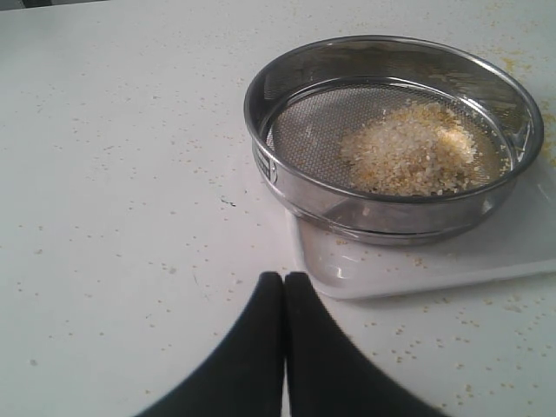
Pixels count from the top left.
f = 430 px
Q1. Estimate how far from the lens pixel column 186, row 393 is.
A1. 65 mm

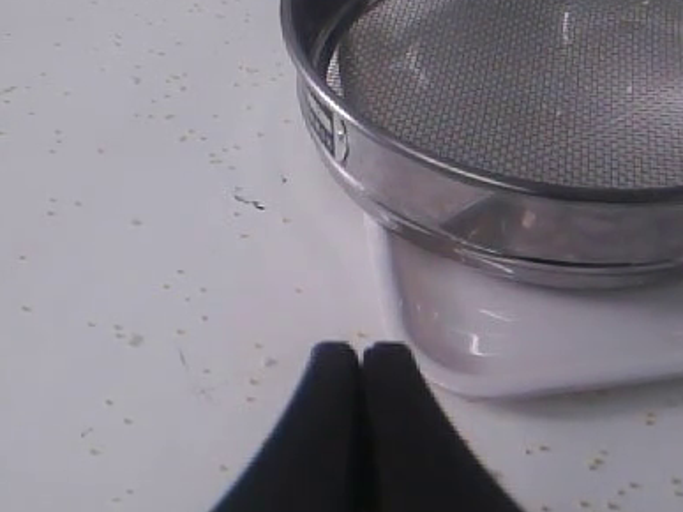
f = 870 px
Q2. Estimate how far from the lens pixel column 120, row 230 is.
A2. 321 mm

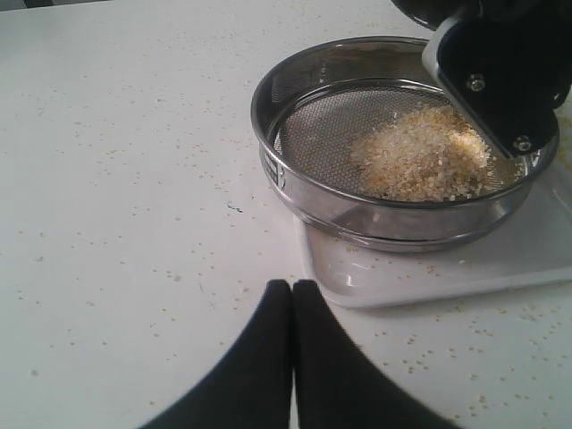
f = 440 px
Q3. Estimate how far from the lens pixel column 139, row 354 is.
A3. 249 mm

